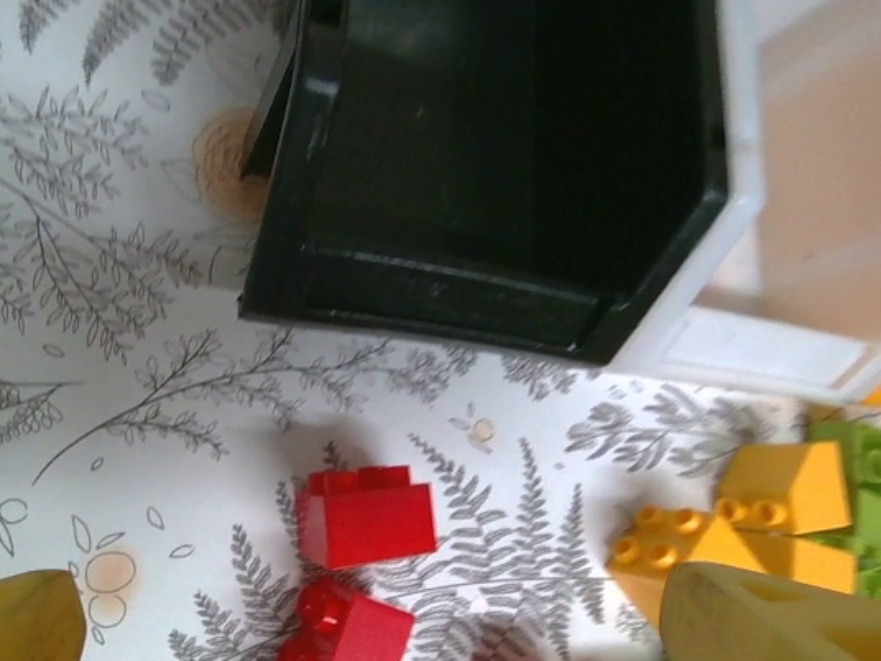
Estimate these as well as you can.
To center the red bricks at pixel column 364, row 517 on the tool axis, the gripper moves 0.1 centimetres left and 4.0 centimetres down.
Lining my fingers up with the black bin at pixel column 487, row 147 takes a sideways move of 4.5 centimetres right.
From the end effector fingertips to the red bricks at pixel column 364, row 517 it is 7.7 centimetres.
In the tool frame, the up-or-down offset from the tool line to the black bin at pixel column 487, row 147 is 4.0 centimetres up.
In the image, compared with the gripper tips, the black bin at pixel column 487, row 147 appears higher.
